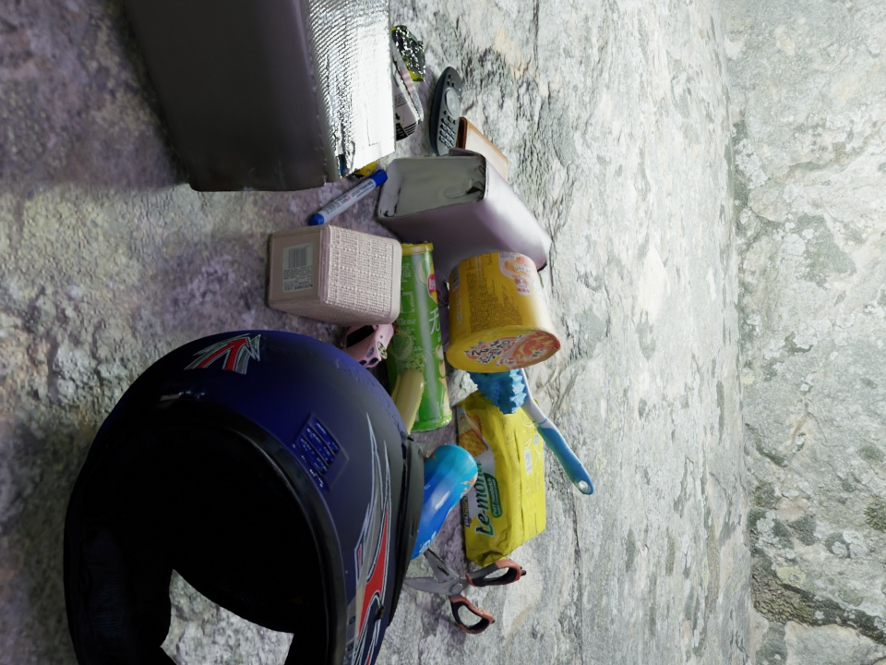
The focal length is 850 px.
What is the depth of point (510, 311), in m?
0.970
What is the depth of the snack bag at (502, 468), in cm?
118.8
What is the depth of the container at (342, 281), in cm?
85.0
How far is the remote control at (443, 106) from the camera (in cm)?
110.5
